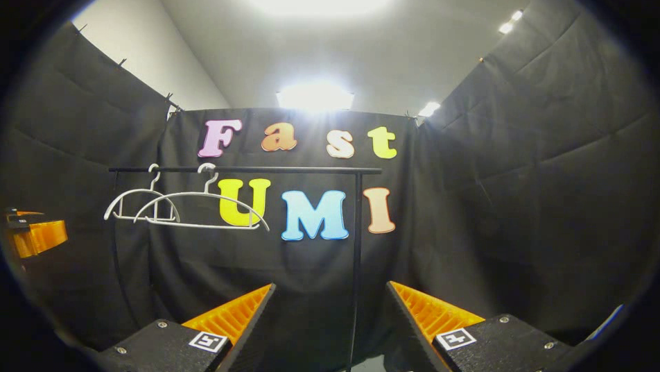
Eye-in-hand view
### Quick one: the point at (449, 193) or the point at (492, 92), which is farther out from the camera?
point at (449, 193)

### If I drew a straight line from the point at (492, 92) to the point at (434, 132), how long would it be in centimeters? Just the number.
53.7

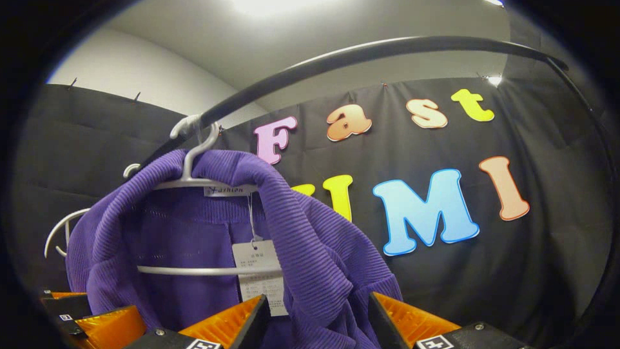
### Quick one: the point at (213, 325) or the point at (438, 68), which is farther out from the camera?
point at (438, 68)

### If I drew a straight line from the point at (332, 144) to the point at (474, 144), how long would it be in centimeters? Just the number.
64.3

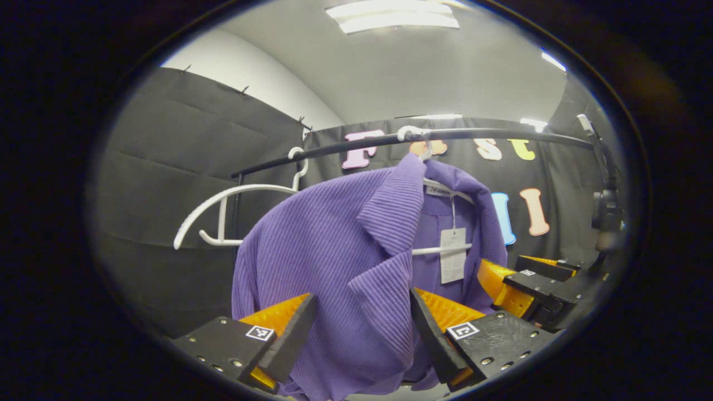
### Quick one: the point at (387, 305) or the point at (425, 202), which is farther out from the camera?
point at (425, 202)

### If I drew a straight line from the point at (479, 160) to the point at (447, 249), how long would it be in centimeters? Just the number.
87.3

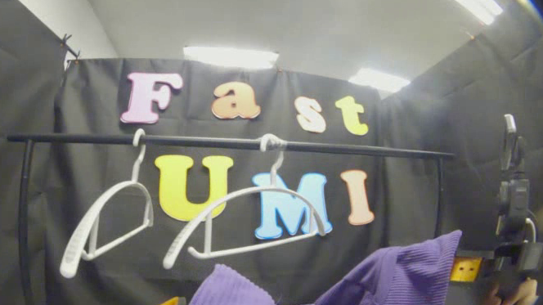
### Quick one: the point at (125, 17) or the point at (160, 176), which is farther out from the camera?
point at (125, 17)

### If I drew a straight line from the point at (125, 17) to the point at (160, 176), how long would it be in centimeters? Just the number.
224.1

